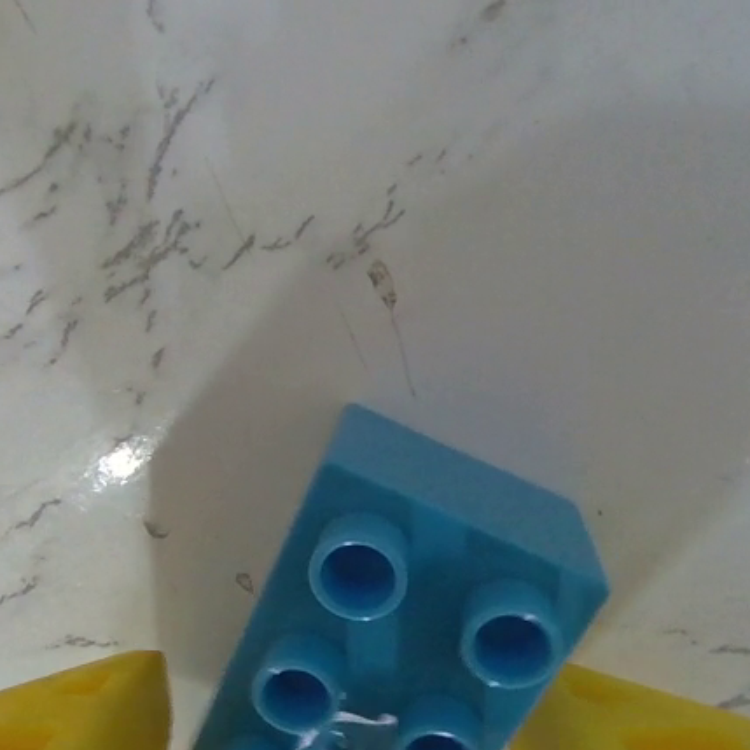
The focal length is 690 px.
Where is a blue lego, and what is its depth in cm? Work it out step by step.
Pixel: (434, 586)
Edges: (252, 619), (512, 736)
Size in the image = √((512 - 252)² + (736 - 619)²) = 285 px
True size ≈ 3.2 cm
Distance from the camera = focal length · true size / size in the image = 690 · 3.2 / 285 = 7.7 cm
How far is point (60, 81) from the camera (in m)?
0.078
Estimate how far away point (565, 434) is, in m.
0.082
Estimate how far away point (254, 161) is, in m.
0.077
